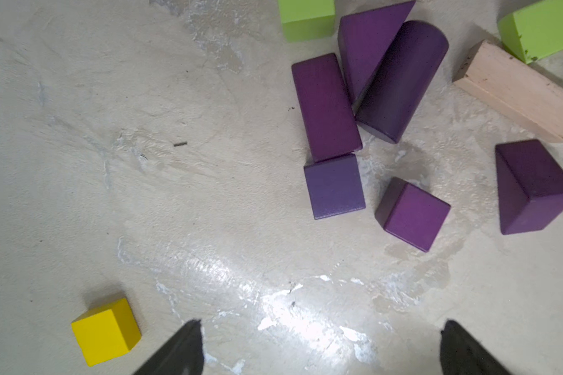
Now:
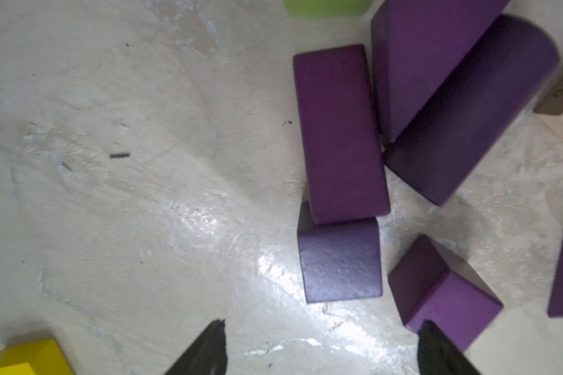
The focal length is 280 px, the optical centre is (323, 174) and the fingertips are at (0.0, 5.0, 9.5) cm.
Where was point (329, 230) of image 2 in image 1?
[322, 163]
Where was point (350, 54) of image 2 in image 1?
[327, 59]
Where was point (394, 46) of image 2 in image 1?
[348, 45]
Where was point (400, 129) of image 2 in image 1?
[361, 95]
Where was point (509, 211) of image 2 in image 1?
[452, 152]
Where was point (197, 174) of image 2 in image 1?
[232, 151]
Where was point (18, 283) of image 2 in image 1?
[102, 252]
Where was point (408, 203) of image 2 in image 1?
[380, 155]
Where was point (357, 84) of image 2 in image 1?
[334, 76]
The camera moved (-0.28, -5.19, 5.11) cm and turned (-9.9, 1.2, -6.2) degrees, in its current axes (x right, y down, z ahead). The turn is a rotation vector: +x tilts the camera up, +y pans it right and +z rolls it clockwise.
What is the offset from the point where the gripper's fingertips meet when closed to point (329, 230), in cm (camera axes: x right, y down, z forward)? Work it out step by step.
Match in image 1: (322, 163)
Lens distortion: small
Without the rotation = (322, 163) rotated by (9.9, -1.2, 6.2) degrees = (320, 113)
Shift in y = 113 - 230 = -117 px
Pixels from centre = 113 - 174 = -61 px
Depth = (focal length * move down - pixels from centre * move ahead) / shift = (280 * (-5.19) - (-61) * 5.11) / (-117) = (-1453.2 - (-311.71)) / (-117) = -1141.49 / (-117) = 9.8 cm
Right of the camera = (x - centre x) * depth / focal length = (329 - 323) * 9.8 / 280 = 0.2 cm
Down from the camera = (y - centre y) * depth / focal length = (230 - 174) * 9.8 / 280 = 2.0 cm
From the fingertips = (right, down, depth) - fingertips = (0.2, 2.0, 9.8) - (0.0, 5.0, 9.5) = (0.2, -3.0, 0.3) cm
If I closed now, would that point be between the fingertips? no
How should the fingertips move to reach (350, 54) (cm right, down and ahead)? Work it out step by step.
Match in image 1: (327, 59)
Lens distortion: small, but non-square pixels can throw off triangulation
Depth ~ 10.7 cm
Right of the camera ~ 1.1 cm
Down from the camera ~ -4.3 cm
From the fingertips = (right, down, depth) - fingertips = (1.1, -4.3, 10.7) - (0.0, 5.0, 9.5) = (1.1, -9.3, 1.2) cm
If I closed now, would that point be between the fingertips? no
